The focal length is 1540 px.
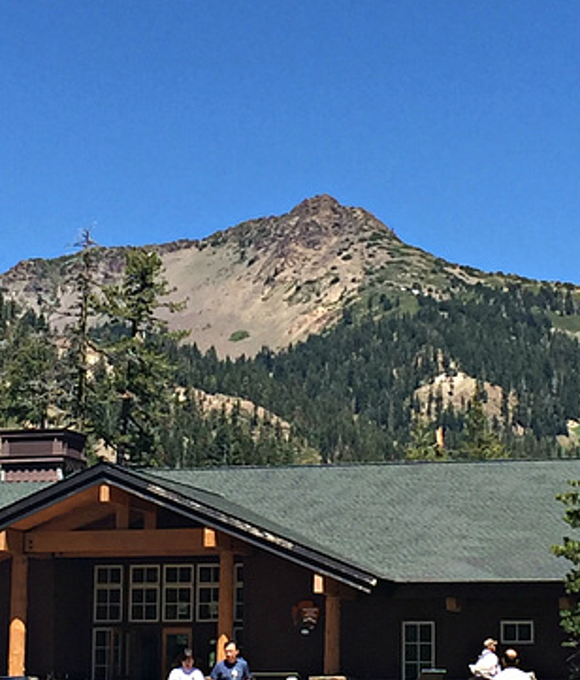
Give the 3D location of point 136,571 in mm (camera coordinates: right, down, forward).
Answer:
(-3560, 5361, 36129)

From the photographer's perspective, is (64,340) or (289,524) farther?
(64,340)

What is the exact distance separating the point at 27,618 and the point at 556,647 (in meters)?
12.0

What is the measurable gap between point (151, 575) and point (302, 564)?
240 inches

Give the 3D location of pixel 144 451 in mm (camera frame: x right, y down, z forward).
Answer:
(-6368, 4834, 67621)

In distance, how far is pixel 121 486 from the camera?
32508mm

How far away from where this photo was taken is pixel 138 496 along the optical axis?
32770 mm

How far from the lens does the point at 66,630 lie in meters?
35.7

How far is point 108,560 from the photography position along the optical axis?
36308 mm

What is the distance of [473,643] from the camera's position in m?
33.4

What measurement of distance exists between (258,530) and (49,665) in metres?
6.80

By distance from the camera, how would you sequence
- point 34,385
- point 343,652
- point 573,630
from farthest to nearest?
point 34,385 → point 343,652 → point 573,630

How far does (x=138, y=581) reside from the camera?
118 feet

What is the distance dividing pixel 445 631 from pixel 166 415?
3704 cm

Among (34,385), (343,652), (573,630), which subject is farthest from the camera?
(34,385)

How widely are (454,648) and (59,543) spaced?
8.82 metres

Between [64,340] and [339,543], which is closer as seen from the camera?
[339,543]

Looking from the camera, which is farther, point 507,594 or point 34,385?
point 34,385

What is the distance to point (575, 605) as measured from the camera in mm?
32078

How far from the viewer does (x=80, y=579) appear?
119 feet

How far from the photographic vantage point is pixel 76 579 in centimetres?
3612

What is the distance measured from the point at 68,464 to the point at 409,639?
38.5ft

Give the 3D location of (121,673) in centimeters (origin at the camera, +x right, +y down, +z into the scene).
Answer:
(-384, 759, 3568)
